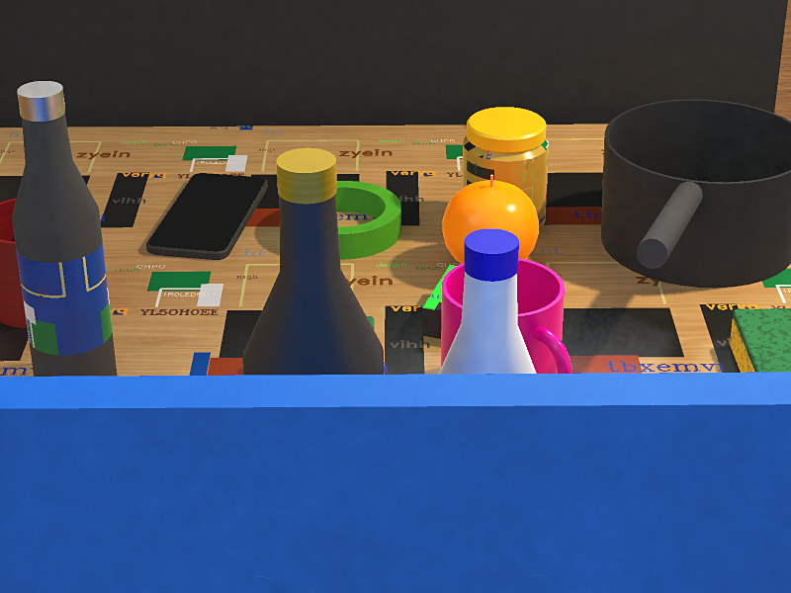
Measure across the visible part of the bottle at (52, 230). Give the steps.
Physical size ≈ 5.8 cm
Opposite edges: (14, 235), (100, 225)
Apparent size = √((100 − 14)² + (235 − 225)²) = 87 px
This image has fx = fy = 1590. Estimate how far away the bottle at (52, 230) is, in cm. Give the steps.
Depth = focal length × physical size ÷ apparent size = 1590 × 5.8 ÷ 87 = 106.0 cm
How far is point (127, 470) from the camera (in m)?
0.546
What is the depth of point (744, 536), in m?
0.560
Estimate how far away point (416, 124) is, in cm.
161.1
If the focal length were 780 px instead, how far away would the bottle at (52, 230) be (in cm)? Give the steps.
Depth = focal length × physical size ÷ apparent size = 780 × 5.8 ÷ 87 = 52.0 cm
